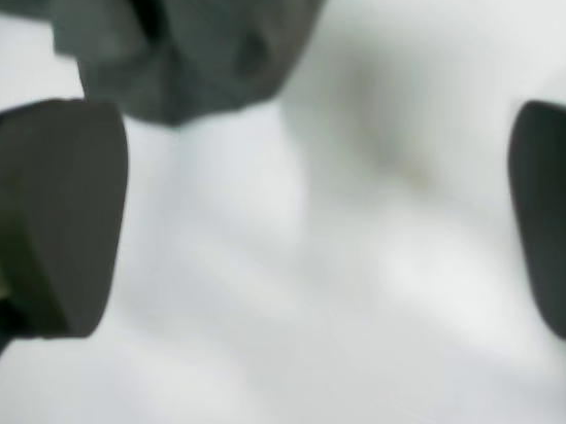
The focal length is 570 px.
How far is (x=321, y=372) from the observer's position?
169mm

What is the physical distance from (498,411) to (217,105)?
0.129 metres

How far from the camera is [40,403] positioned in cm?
27.5

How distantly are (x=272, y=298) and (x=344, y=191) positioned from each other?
0.143 feet

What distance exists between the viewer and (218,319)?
0.198 metres

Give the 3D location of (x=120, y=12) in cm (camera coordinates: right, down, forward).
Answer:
(-6.6, -8.2, 22.9)

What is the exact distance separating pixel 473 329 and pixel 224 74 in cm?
11.5

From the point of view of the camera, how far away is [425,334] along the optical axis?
0.147m

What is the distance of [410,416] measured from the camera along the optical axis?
151mm

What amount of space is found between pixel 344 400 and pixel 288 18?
0.117 metres

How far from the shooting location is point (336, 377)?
0.166m

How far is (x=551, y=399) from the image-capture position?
128 mm

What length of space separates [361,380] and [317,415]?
2.0cm

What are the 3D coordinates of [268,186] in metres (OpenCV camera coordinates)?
(-0.004, -0.008, 0.181)

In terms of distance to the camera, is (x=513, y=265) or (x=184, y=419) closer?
(x=513, y=265)

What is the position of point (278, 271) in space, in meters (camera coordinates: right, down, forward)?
(-0.001, 0.018, 0.179)

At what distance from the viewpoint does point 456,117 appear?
0.139 m

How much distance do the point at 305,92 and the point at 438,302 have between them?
2.89 inches

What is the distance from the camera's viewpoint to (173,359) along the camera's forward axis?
0.214 metres

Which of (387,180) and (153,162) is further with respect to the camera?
(153,162)

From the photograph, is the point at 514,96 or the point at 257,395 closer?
the point at 514,96
